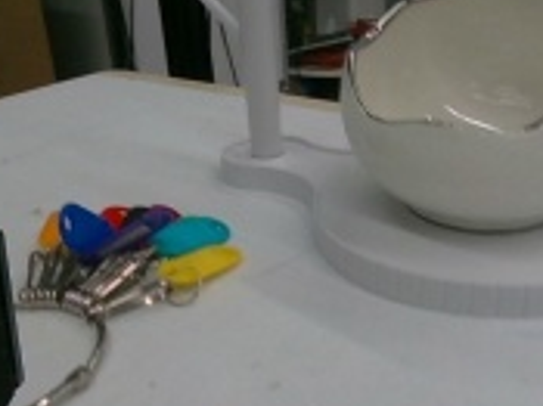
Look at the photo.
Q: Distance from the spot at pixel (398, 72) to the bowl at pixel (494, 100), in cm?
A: 5.3
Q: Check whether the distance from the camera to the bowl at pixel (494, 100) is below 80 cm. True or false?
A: true
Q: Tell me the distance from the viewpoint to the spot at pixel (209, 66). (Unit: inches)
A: 63.7
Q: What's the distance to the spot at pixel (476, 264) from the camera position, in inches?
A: 10.8
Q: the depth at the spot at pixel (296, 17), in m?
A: 2.911
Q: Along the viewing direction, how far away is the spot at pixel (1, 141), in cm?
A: 54.4
